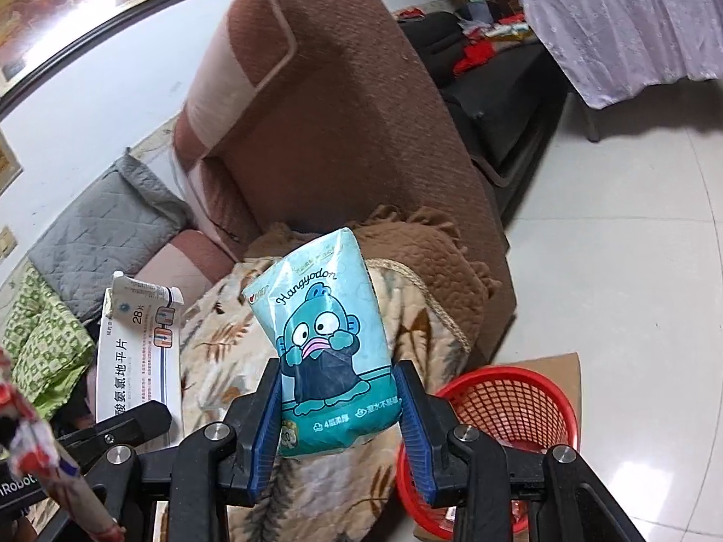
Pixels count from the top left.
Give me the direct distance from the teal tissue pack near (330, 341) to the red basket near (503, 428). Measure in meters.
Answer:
0.441 meters
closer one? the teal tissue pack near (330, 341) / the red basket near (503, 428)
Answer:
the teal tissue pack
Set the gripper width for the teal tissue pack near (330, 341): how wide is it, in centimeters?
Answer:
3.7 centimeters
